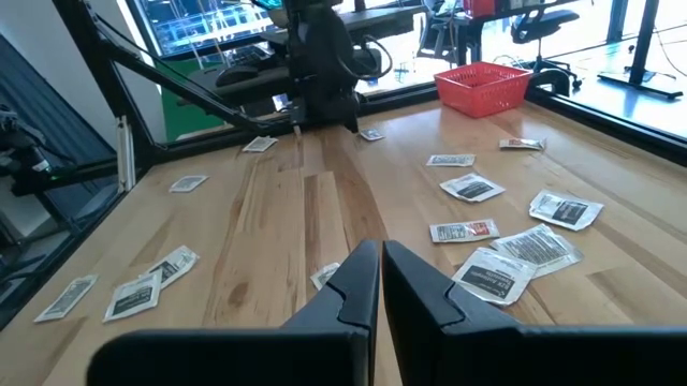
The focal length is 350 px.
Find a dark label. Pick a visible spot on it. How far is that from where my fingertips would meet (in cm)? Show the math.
Where the fingertips would meet: pixel (384, 253), depth ≈ 10.9 cm
Dark label: pixel (483, 278), depth ≈ 28.3 cm
Forward = object depth - fingertip depth = 28.3 - 10.9 = 17.4 cm
Right of the fingertips ≈ 9.7 cm
Down from the fingertips ≈ 5.0 cm
Straight-line distance = sqrt(forward^2 + right^2 + down^2) = sqrt(17.4^2 + 9.7^2 + 5.0^2) = 20.5 cm
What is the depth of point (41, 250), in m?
2.305
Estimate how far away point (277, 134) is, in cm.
71.0
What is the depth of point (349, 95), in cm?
52.5
